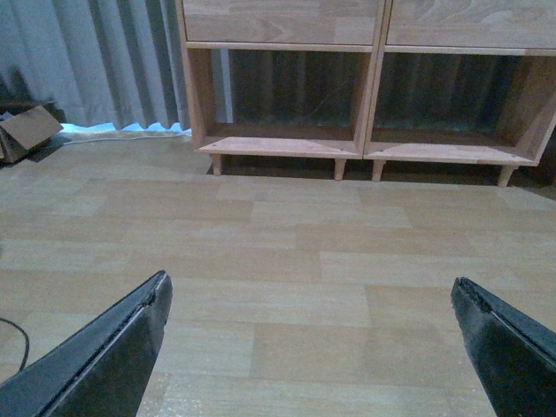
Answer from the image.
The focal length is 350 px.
> Does the spot at pixel 65,65 sit beyond the 290 centimeters mark from the camera? Reply YES or NO.
NO
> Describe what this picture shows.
A view across a pale wood-look floor towards two open wooden shelving units on short legs, with a curtain and a cardboard box to the left and two dark gripper fingers at the lower edges.
> For the spot at pixel 181,254 and the spot at pixel 90,181, which is farther from the camera?
The spot at pixel 90,181
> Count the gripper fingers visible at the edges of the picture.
Two
> Distance from camera to the shelf seen at 363,102: does it exceed 200 centimeters? Reply YES or NO.
NO
> Report the point-to-point distance between the spot at pixel 181,254 and the shelf seen at 363,102.
77.1 centimeters
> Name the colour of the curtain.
Greyish blue
